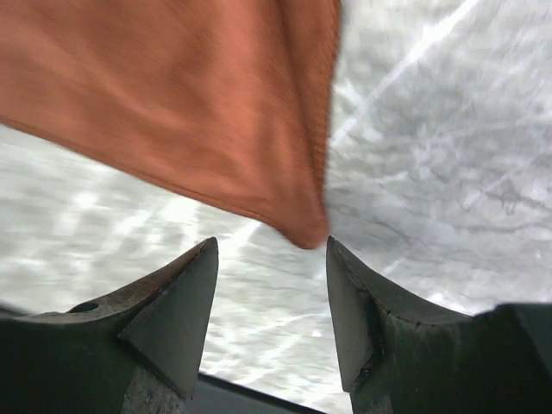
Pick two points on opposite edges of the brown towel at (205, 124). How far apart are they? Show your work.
Actual span ~ 16.9 cm
Opposite edges: (5, 124), (329, 124)
Apparent span = 329 - 5 = 324 px
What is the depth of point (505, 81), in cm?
14.6
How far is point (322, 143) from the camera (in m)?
0.163
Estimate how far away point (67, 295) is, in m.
0.234
